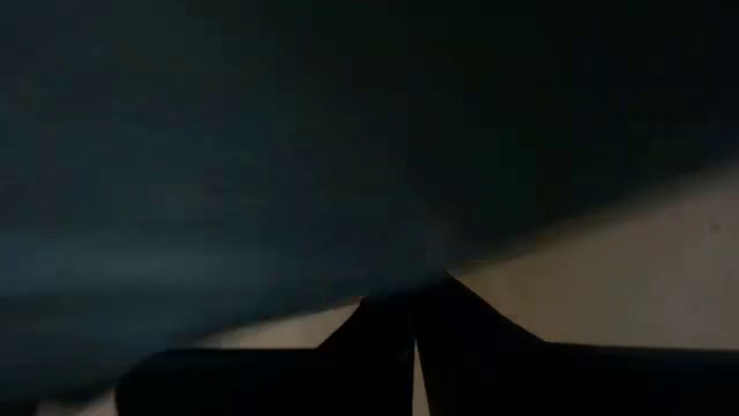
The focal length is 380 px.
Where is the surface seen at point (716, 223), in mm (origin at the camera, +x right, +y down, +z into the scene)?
(125, 4, 133)

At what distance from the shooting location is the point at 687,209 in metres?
0.139

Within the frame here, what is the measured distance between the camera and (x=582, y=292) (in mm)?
148

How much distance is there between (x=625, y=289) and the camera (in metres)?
0.141

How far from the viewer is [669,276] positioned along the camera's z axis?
0.446 ft

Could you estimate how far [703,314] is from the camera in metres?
0.127

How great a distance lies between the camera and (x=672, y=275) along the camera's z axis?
0.135m

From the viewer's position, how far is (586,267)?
15.0cm

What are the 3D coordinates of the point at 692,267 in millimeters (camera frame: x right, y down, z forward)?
(116, 20, 133)

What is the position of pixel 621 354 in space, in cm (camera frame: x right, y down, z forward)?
(2.5, 1.4, 3.6)

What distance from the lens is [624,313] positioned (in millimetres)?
139

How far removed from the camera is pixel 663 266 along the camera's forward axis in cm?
13.8
